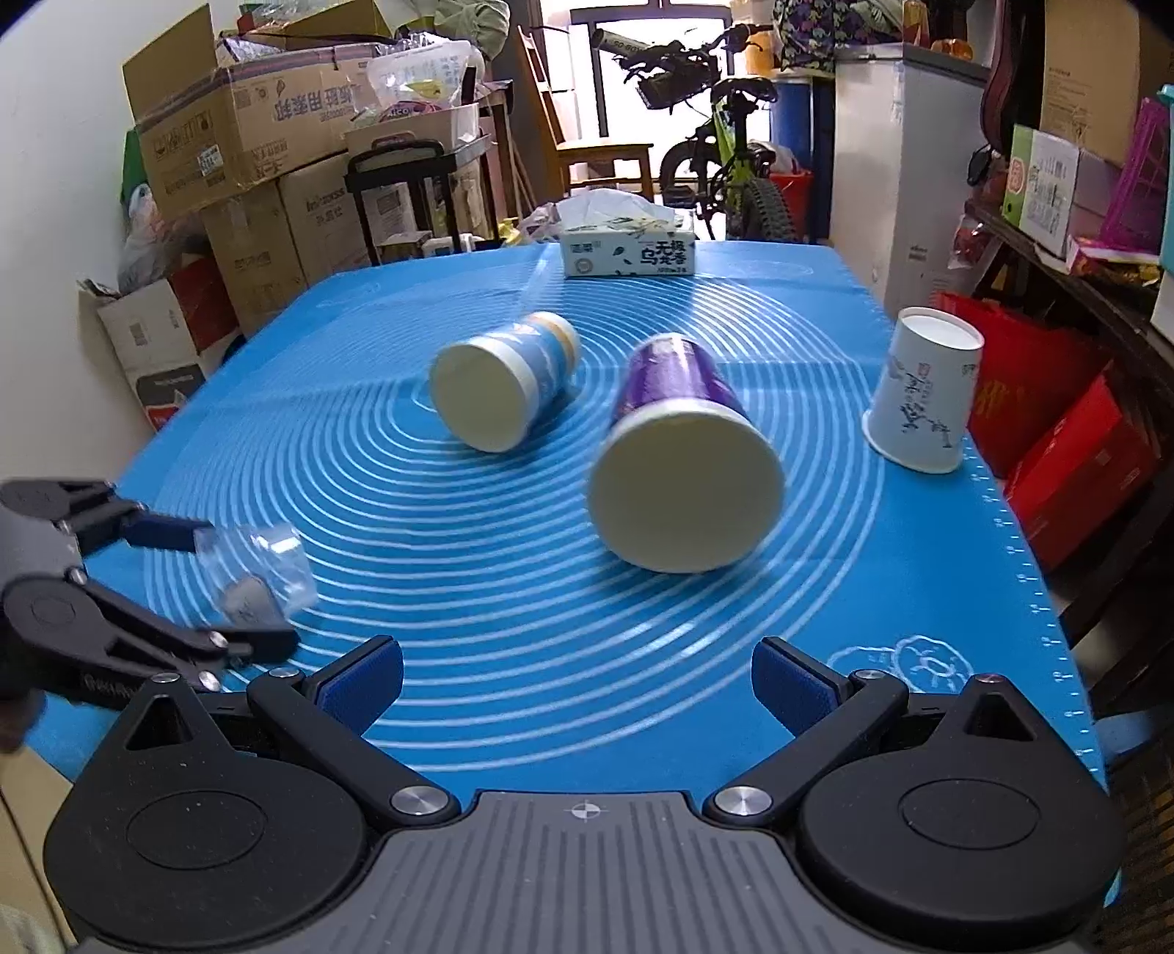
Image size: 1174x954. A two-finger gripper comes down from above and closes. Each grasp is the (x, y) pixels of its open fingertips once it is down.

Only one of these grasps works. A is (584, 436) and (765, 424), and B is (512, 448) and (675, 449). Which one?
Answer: A

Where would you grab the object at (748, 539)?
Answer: [[599, 418], [748, 414]]

